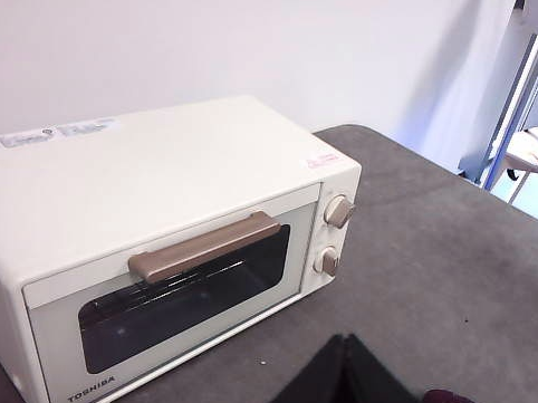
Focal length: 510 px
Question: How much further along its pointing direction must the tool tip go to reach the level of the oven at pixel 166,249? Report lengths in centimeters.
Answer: 28.3 cm

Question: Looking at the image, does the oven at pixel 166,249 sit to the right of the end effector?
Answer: nope

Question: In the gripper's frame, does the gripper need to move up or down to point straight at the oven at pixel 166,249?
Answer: down

